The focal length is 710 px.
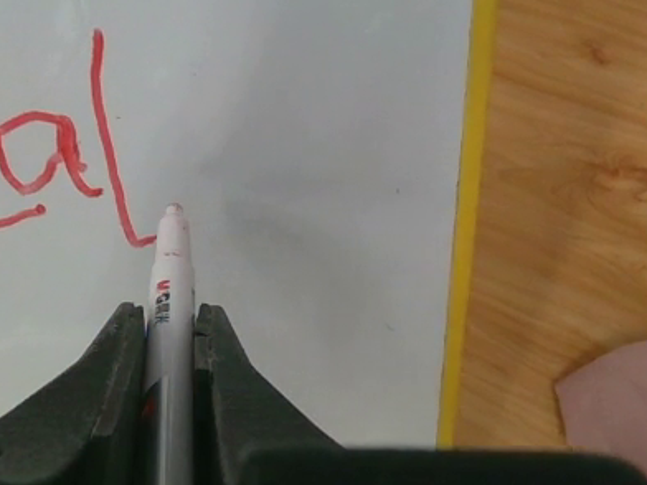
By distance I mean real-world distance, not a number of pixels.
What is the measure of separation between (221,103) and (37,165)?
5.8cm

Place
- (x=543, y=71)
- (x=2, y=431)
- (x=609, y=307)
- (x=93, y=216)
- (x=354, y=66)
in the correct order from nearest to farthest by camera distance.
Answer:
(x=2, y=431) < (x=354, y=66) < (x=93, y=216) < (x=609, y=307) < (x=543, y=71)

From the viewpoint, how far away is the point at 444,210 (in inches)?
7.72

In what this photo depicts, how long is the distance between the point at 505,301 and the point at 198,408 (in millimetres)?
273

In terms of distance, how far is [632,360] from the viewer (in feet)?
1.071

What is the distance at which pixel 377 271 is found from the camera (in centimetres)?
21.1

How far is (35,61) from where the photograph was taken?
0.171 m

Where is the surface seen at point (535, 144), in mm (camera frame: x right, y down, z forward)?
(103, -49, 375)

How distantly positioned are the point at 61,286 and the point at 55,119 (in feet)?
0.199

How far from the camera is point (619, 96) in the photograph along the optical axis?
1.252 ft

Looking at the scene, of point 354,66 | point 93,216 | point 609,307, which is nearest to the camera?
point 354,66

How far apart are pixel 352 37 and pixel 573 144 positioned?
237 millimetres

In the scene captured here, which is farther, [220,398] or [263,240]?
[263,240]

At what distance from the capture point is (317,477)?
0.034 m

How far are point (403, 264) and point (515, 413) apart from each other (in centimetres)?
16.1

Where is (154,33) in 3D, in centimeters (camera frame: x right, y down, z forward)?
(-4.1, -5.1, 16.7)

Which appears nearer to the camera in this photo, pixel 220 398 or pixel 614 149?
pixel 220 398

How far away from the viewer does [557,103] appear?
1.251 ft

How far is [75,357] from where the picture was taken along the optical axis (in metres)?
0.239

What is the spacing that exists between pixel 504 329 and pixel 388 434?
116 mm

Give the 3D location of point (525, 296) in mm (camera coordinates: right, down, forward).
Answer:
(93, 25, 354)

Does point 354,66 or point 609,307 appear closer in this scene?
point 354,66

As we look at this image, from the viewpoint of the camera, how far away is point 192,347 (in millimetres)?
123
